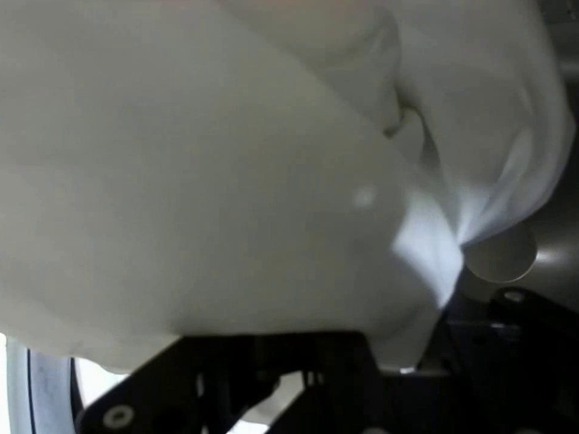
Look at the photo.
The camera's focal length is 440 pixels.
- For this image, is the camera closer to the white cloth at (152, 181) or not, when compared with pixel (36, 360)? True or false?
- True
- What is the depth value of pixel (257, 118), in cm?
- 11.8 centimetres
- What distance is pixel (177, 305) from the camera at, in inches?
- 4.7 inches
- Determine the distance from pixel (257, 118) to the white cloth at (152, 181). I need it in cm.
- 3.3 centimetres
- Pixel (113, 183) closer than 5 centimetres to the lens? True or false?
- False
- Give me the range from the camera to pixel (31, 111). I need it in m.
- 0.121 metres
